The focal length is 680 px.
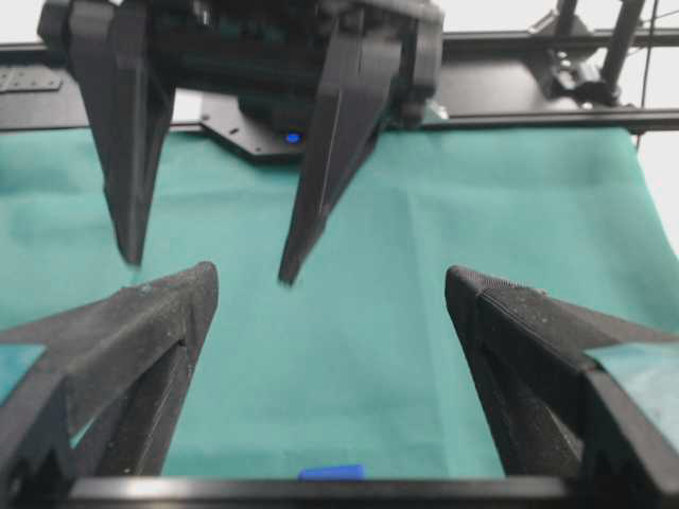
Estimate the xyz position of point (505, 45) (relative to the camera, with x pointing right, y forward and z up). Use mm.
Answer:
(211, 798, 243)

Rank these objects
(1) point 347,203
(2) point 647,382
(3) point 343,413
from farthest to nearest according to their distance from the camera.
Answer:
(1) point 347,203
(3) point 343,413
(2) point 647,382

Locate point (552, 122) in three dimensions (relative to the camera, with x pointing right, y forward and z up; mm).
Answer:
(229, 688, 131)

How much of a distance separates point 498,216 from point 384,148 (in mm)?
135

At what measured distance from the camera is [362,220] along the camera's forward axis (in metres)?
0.607

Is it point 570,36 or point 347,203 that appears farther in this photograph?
point 570,36

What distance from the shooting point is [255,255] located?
0.581m

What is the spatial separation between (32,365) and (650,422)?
84 millimetres

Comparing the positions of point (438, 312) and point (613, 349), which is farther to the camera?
point (438, 312)

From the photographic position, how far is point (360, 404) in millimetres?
485

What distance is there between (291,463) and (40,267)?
280 mm

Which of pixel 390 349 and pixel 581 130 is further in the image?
pixel 581 130

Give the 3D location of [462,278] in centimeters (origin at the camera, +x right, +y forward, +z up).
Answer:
(3.0, 15.3, -0.6)

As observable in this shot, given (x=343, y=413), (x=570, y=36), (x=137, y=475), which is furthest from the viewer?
(x=570, y=36)

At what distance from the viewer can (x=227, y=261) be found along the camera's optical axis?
1.891 feet

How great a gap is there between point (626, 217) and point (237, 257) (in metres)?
0.351

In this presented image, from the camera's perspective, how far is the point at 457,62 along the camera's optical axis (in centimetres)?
78.3

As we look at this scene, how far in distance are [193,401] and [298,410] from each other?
7.6cm

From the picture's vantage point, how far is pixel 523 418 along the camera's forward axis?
0.430 ft

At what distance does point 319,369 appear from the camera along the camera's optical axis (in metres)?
0.505

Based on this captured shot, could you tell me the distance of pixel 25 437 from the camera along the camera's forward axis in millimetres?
87

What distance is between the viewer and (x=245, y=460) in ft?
1.500

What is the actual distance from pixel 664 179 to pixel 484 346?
589 mm
